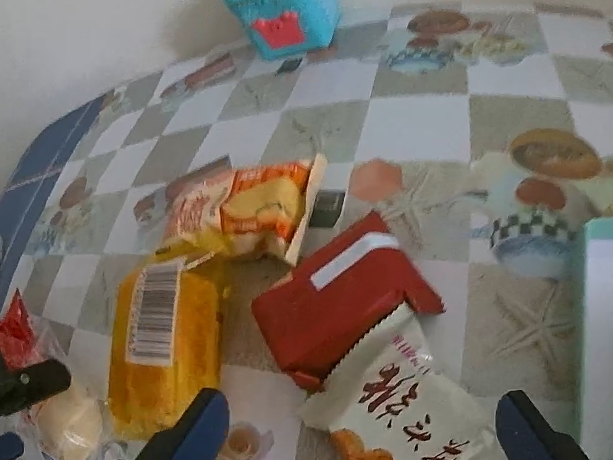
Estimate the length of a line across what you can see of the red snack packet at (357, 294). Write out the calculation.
Real size ≈ 6.8 cm
Endpoints: (273, 354), (409, 259)
Size in the image = √((409 − 273)² + (354 − 259)²) = 166 px
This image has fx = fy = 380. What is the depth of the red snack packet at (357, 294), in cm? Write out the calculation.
Depth = focal length × real size ÷ size in the image = 380 × 6.8 ÷ 166 = 15.6 cm
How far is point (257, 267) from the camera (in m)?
0.20
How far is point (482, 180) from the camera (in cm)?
18.7
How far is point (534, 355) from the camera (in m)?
0.15
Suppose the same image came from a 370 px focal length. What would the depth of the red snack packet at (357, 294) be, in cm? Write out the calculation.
Depth = focal length × real size ÷ size in the image = 370 × 6.8 ÷ 166 = 15.2 cm
